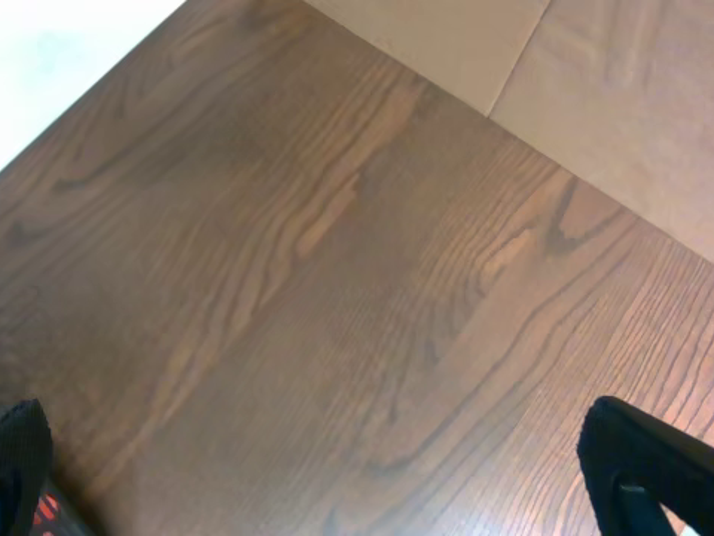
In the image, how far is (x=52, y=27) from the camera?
19.27 inches

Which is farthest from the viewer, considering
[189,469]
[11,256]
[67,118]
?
[67,118]

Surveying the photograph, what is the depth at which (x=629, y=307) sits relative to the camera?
1.782ft

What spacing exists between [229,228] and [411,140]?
239mm

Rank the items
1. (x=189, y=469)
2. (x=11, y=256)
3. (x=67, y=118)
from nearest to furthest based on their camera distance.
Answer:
1. (x=189, y=469)
2. (x=11, y=256)
3. (x=67, y=118)

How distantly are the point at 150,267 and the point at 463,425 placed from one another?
37.3 centimetres

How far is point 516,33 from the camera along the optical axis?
1.973ft

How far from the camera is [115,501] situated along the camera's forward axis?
0.454 metres

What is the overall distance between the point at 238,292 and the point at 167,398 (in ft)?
0.432

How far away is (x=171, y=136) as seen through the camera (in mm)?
568

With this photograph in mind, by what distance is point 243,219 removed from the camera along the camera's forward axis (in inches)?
21.39

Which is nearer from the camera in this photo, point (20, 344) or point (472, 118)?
point (20, 344)

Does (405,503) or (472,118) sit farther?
(472,118)

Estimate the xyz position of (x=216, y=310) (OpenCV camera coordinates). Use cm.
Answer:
(-15.3, 4.6, 51.3)

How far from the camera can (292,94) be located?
0.593m

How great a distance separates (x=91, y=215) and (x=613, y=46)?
0.669 meters

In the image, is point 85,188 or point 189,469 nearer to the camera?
point 189,469

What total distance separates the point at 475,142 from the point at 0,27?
0.519 metres

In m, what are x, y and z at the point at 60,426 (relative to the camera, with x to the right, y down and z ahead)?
(-0.304, 0.163, 0.469)

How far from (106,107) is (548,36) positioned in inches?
22.05

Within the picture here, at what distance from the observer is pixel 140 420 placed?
0.476 meters

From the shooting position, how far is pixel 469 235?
0.554m

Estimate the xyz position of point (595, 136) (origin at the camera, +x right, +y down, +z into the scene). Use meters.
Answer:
(0.280, -0.155, 0.590)
